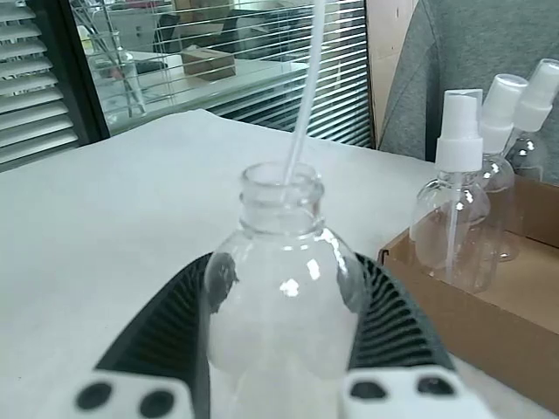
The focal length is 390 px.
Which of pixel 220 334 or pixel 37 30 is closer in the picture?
pixel 220 334

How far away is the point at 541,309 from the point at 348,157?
0.31 m

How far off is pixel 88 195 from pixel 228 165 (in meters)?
0.17

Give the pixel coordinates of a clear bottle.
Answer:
[278,297]

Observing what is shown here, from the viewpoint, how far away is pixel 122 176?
0.49 metres

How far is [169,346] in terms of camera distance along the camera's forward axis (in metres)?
0.09

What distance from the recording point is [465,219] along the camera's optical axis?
234 millimetres

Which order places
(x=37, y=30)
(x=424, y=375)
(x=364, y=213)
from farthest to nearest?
(x=37, y=30)
(x=364, y=213)
(x=424, y=375)

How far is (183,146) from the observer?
1.881ft

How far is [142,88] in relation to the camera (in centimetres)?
80.0

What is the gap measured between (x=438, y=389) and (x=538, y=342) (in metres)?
0.17

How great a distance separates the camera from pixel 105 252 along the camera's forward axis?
35.5cm

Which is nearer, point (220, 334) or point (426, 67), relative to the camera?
point (220, 334)

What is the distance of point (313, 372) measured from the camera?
0.349 feet

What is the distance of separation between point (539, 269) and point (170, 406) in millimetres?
325

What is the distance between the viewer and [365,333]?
9.6 cm

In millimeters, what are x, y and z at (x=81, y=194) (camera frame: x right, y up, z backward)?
(-233, 18, -447)

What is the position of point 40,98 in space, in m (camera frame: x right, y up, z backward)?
(-0.383, 0.174, -0.613)
